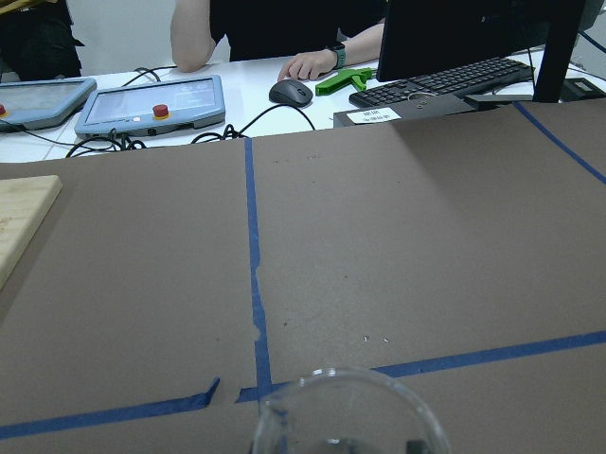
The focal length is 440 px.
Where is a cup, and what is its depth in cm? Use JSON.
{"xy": [347, 410], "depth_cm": 28.1}
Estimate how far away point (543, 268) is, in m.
0.391
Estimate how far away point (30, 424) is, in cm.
30.0
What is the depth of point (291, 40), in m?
1.219
